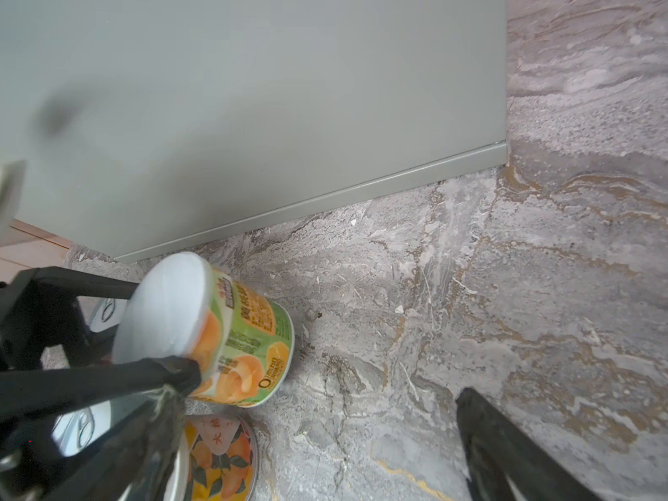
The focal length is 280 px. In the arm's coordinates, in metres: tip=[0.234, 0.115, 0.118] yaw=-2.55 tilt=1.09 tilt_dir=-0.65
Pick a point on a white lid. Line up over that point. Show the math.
White lid: pixel (164, 307)
Spot straight below the gripper: (405, 410)
Gap right in the image ~ -0.097 m
Gap up in the image ~ 0.048 m
Image right, in the arm's axes = (cos(yaw), sin(yaw)) = (cos(-2.55), sin(-2.55)) = (-0.830, -0.558)
Image up, in the arm's axes = (-sin(yaw), cos(yaw)) = (0.558, -0.830)
Move = gap right * image right + gap up * image up = -0.097 * (-0.830, -0.558) + 0.048 * (0.558, -0.830) = (0.107, 0.014) m
New position = tip + move = (0.234, 0.115) + (0.107, 0.014) = (0.341, 0.129) m
Length of the move = sqrt(0.107**2 + 0.014**2) = 0.108 m
Lined up before moving (within 0.02 m)? 0.108 >= 0.02, so no
